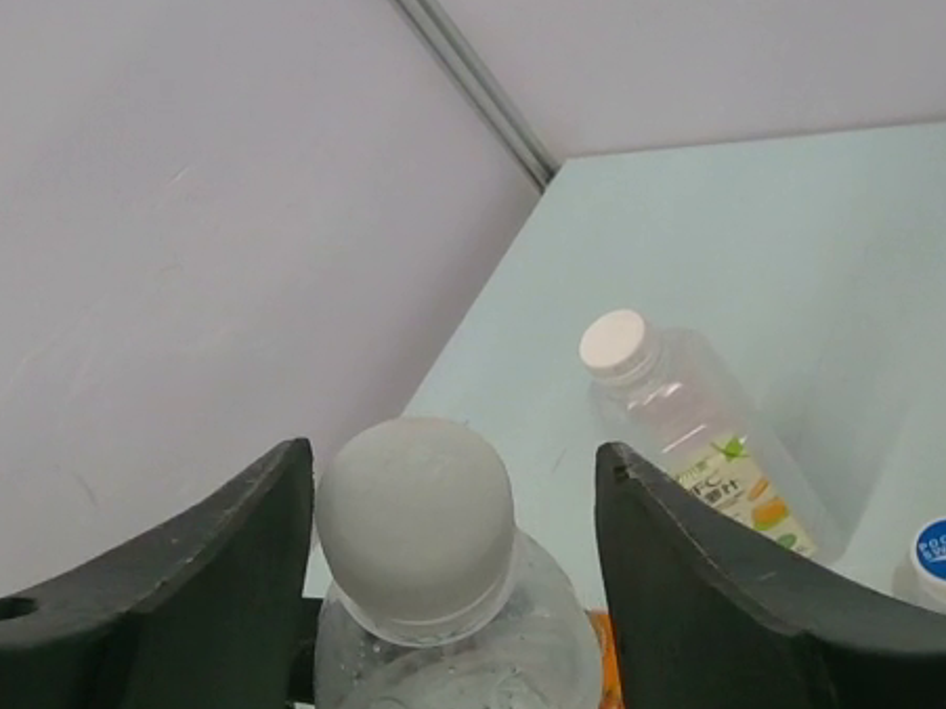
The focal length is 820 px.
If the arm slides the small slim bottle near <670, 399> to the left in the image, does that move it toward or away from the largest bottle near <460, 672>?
Toward.
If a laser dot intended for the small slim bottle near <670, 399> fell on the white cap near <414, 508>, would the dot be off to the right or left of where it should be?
Left.
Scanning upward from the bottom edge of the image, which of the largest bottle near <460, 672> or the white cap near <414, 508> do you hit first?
The largest bottle.
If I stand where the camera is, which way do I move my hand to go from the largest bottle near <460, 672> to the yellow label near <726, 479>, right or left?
Right.
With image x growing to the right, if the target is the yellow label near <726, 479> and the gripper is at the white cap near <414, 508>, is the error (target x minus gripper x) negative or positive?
Positive.
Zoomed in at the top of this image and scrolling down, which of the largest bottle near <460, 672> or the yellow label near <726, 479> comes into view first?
The yellow label.
